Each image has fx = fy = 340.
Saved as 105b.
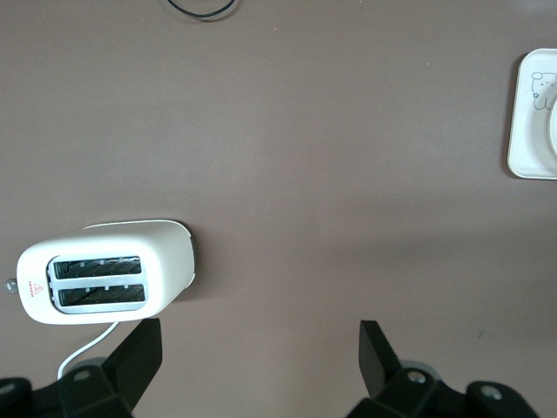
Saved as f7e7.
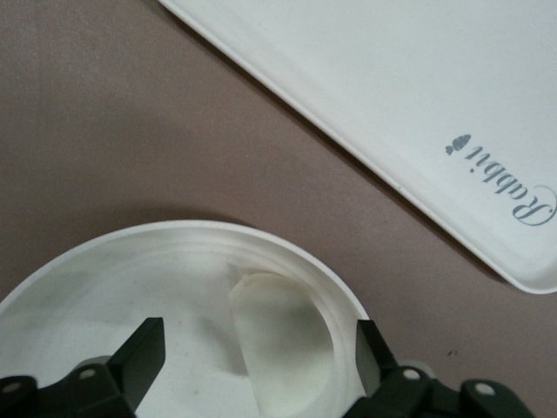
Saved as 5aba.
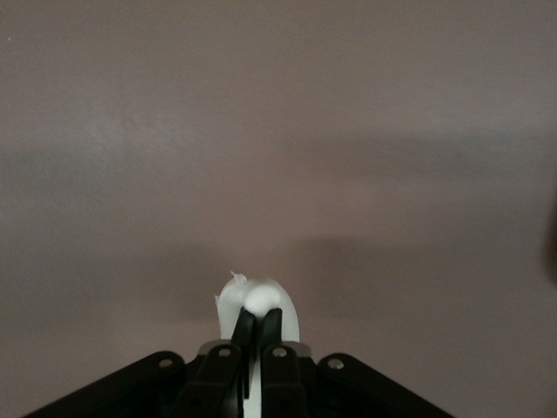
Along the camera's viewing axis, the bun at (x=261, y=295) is 0.16m out.
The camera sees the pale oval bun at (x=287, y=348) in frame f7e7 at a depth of 0.17m.
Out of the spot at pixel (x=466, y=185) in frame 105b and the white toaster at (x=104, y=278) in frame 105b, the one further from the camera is the spot at pixel (x=466, y=185) in frame 105b.
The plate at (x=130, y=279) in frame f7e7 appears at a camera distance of 0.16m.
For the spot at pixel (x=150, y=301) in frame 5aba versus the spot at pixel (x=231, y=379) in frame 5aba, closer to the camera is the spot at pixel (x=231, y=379) in frame 5aba.
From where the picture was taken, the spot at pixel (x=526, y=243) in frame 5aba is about 0.25m away.
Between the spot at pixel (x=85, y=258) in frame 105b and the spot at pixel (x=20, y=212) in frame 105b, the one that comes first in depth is the spot at pixel (x=85, y=258) in frame 105b.
